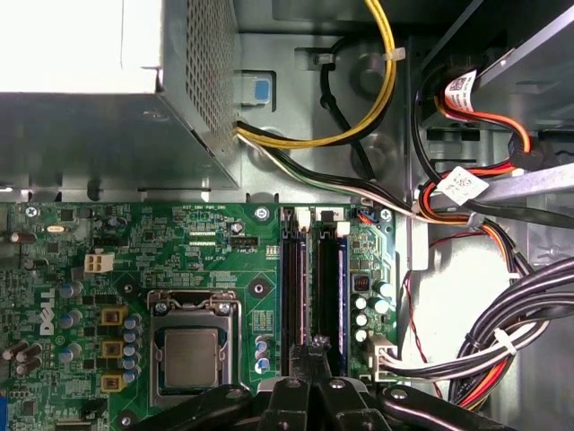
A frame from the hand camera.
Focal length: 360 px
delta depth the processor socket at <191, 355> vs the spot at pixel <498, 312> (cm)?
Around 3.6 cm.
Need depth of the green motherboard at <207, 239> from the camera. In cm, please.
Around 20.6 cm.
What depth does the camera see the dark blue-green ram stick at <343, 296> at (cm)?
Around 18.8 cm.
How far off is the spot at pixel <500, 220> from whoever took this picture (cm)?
Around 19.1 cm.
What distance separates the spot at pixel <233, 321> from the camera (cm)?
Around 20.2 cm.
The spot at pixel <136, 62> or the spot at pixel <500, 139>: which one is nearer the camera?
The spot at pixel <136, 62>.
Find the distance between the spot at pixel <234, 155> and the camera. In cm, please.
Around 18.5 cm.
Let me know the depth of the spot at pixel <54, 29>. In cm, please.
Around 6.6 cm.
